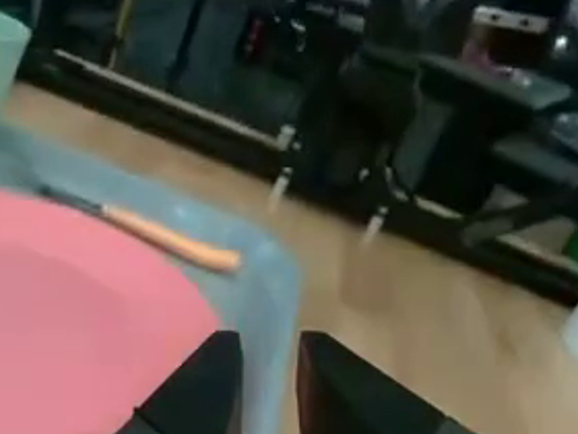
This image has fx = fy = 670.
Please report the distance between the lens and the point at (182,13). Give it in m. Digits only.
3.335
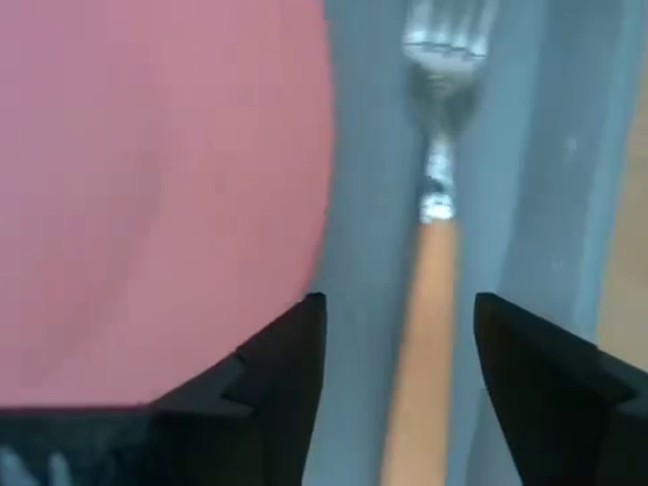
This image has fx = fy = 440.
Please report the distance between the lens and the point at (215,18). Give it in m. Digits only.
0.101
